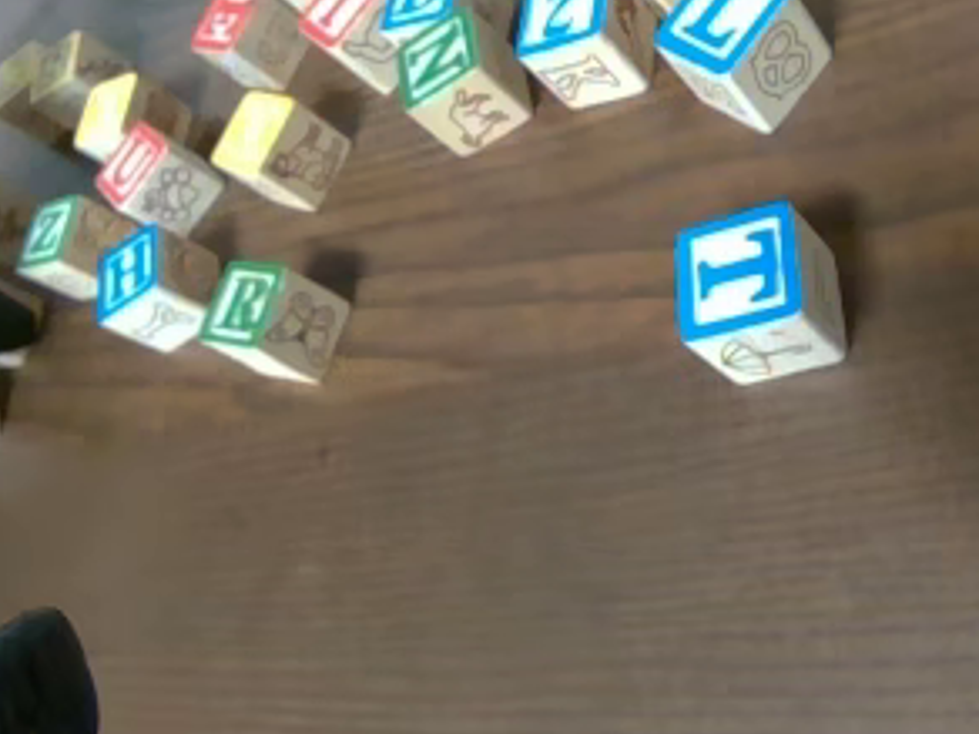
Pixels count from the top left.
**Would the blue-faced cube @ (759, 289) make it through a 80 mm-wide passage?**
yes

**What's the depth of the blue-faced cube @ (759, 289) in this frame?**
246 mm

